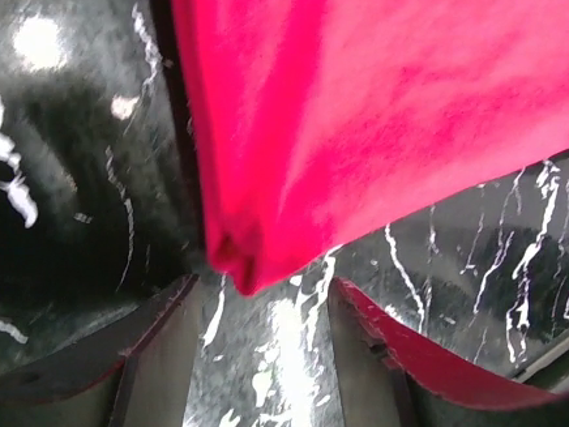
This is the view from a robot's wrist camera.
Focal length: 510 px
Give me the difference in range between the point at (538, 282) and the point at (328, 131), the first being farther. Use cm. Answer: 13.6 centimetres
Which of the point at (552, 381) and the point at (329, 25) is the camera farther from? Answer: the point at (552, 381)
From the point at (219, 316), how far is the point at (230, 90), in cm? Answer: 7.3 centimetres
